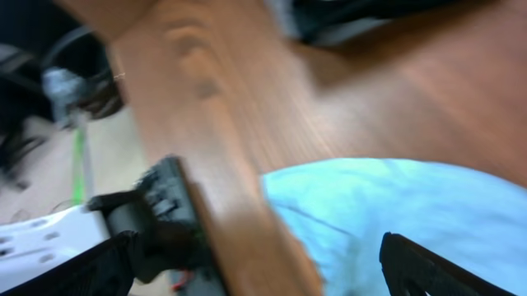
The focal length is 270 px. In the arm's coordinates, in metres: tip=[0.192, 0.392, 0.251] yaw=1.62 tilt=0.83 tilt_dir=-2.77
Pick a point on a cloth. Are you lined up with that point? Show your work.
Cloth: pixel (342, 201)
Going straight down, the gripper lands at: (332, 244)
Offset right in the image ≈ 0.018 m
Offset up in the image ≈ 0.052 m
Image right, in the arm's axes = (cos(yaw), sin(yaw)) = (cos(1.62), sin(1.62)) = (-0.049, 0.999)
Image up, in the arm's axes = (-sin(yaw), cos(yaw)) = (-0.999, -0.049)
Move = offset right · image right + offset up · image up = 0.018 · (-0.049, 0.999) + 0.052 · (-0.999, -0.049) = (-0.053, 0.015) m
Target = tip + move = (0.192, 0.392) + (-0.053, 0.015) = (0.139, 0.407) m
Length of the move = √((-0.053)² + 0.015²) = 0.055 m
Lined up (within 0.02 m)? 0.055 ≥ 0.02, so no
